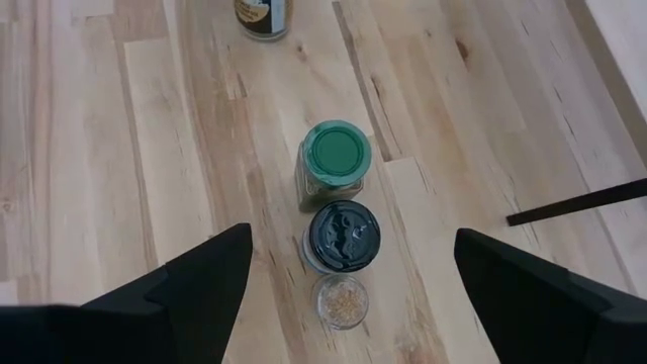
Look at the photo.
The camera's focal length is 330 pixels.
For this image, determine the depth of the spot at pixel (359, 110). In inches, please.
13.4 in or so.
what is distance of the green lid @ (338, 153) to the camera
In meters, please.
Roughly 0.211 m from the viewpoint.
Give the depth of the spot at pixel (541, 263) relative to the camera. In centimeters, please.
Approximately 7.9 cm.
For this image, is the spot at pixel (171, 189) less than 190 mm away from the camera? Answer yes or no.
No.
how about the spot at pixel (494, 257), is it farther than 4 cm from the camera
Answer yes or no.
Yes.
